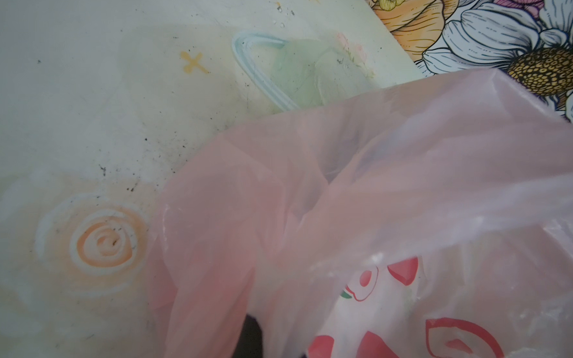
**Tell me if point <457, 307> is farther away than point <19, 303>.
[1] Yes [2] No**
1

**Report the depth value at point <140, 351>.
[1] 2.0 cm [2] 3.5 cm [3] 11.2 cm [4] 6.3 cm**
3

**I want to know how far point <349, 93> is from the camera.
[1] 27.5 cm [2] 16.8 cm**
1

**Using depth, how far is point <140, 351> from point <349, 93>?
[1] 16.4 cm [2] 5.2 cm [3] 9.3 cm [4] 29.1 cm**
4

**Is it point <119, 51> or point <344, 352> that's farther from the camera?
[1] point <344, 352> [2] point <119, 51>**
1

**how far is point <19, 303> from point <344, 352> in real life
[1] 20.4 cm [2] 9.6 cm [3] 43.4 cm [4] 4.5 cm**
1

